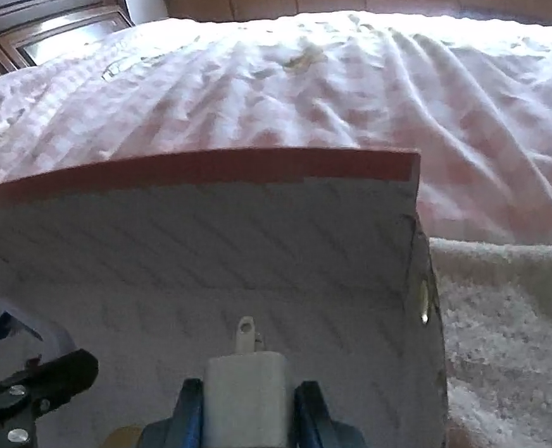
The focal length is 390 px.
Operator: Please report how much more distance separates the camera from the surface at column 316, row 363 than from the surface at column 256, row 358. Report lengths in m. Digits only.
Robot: 0.066
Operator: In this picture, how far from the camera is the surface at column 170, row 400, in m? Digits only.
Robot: 0.164
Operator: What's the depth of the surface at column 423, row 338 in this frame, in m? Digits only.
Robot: 0.132
